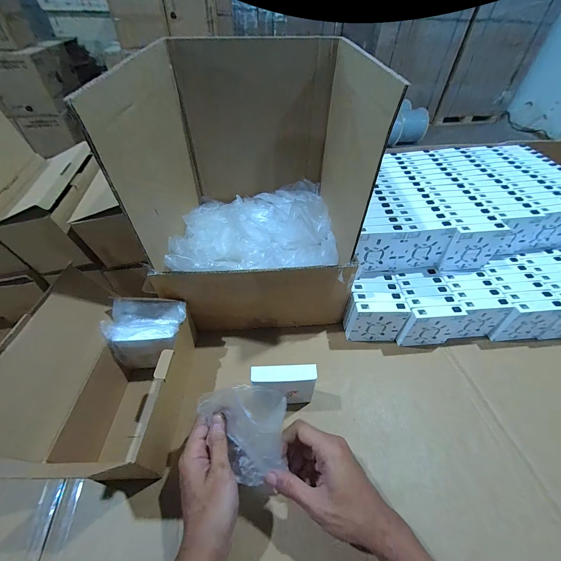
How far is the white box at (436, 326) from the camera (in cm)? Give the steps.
Endpoints: (396, 343), (467, 314)
Real span ≈ 12.9 cm
Apparent span = sqrt((467 - 396)^2 + (343 - 314)^2) = 77 px
Focal length ≈ 270 px
Distance = focal length * real span / apparent span = 270 * 12.9 / 77 = 45.2 cm
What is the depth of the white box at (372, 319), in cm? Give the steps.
Endpoints: (344, 317), (407, 318)
Real span ≈ 10.8 cm
Apparent span = sqrt((407 - 344)^2 + (318 - 317)^2) = 63 px
Distance = focal length * real span / apparent span = 270 * 10.8 / 63 = 46.3 cm
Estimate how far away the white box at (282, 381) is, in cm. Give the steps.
Endpoints: (250, 380), (317, 378)
Real span ≈ 9.4 cm
Apparent span = sqrt((317 - 250)^2 + (380 - 378)^2) = 67 px
Distance = focal length * real span / apparent span = 270 * 9.4 / 67 = 37.9 cm
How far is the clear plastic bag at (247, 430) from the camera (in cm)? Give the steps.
Endpoints: (247, 385), (247, 486)
Real span ≈ 11.6 cm
Apparent span = 486 - 385 = 101 px
Distance = focal length * real span / apparent span = 270 * 11.6 / 101 = 31.0 cm
